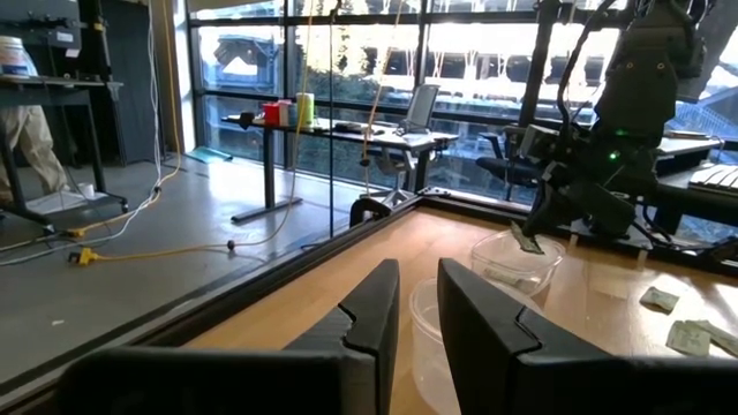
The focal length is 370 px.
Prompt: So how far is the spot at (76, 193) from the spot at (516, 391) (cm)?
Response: 363.1

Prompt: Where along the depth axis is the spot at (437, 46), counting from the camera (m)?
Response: 3.212

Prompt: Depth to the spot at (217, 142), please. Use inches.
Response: 182.9

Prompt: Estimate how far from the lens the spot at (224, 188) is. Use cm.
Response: 373.8

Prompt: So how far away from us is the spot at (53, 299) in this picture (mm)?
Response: 1831

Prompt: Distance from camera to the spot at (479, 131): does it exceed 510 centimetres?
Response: no

